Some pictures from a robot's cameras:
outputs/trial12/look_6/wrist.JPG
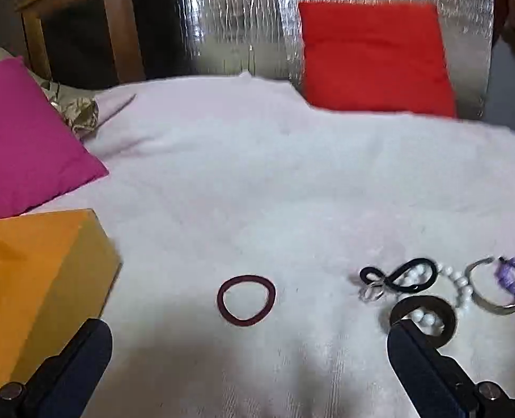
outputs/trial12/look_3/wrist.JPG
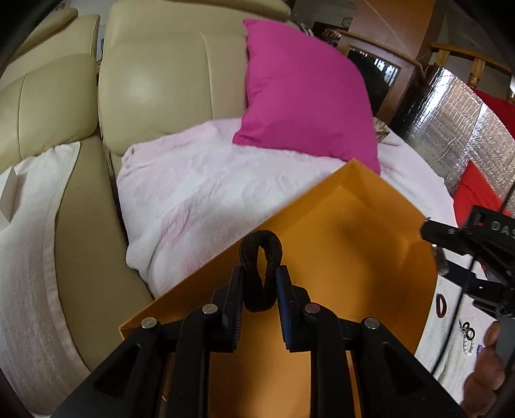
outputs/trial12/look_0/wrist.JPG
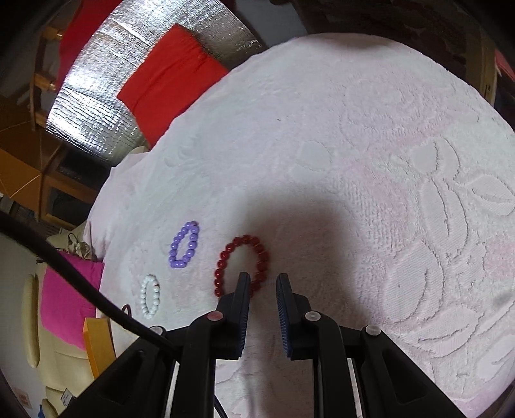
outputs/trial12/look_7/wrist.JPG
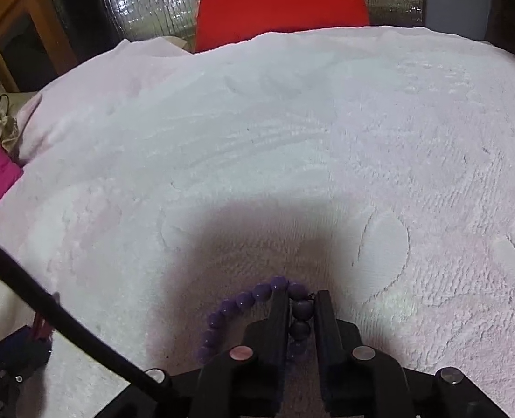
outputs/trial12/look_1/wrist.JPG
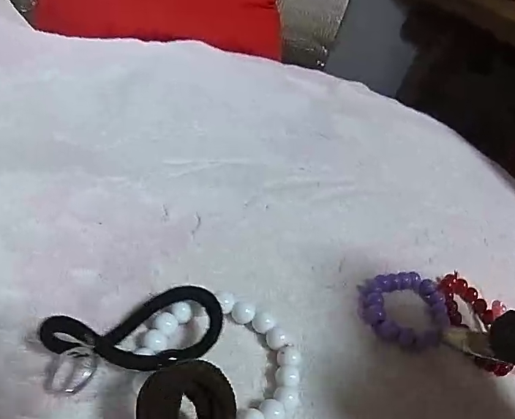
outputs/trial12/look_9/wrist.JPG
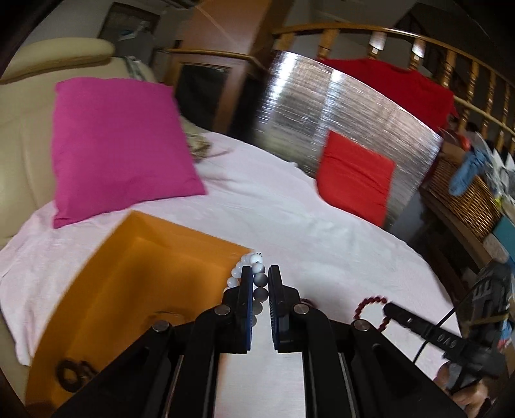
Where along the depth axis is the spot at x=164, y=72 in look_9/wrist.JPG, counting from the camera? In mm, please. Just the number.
714
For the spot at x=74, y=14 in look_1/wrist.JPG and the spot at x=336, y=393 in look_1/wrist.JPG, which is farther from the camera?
spot at x=74, y=14 in look_1/wrist.JPG
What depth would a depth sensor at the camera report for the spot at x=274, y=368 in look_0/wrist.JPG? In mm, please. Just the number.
128
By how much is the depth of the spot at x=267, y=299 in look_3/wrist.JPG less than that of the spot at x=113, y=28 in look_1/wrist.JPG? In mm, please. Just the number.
490
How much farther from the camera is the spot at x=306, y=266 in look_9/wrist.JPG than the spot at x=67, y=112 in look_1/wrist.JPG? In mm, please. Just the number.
74
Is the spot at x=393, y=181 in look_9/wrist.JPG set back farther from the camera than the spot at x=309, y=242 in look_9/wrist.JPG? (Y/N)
Y.
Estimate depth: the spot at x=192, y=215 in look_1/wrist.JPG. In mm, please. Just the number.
229
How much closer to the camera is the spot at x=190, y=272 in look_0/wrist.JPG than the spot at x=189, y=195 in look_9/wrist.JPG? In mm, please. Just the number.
249
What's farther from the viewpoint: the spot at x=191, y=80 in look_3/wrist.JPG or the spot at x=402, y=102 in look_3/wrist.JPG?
spot at x=402, y=102 in look_3/wrist.JPG
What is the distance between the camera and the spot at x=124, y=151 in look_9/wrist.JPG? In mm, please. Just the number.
312
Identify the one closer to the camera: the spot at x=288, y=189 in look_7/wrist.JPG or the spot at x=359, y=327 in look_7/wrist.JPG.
spot at x=359, y=327 in look_7/wrist.JPG
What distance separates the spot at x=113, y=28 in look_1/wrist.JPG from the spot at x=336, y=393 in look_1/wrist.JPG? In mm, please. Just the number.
601
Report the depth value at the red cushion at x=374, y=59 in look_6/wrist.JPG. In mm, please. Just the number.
718
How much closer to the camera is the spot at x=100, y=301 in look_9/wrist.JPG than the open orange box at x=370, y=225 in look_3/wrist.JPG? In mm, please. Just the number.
83
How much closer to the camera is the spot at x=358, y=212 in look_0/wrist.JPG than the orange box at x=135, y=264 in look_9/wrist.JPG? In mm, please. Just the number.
118
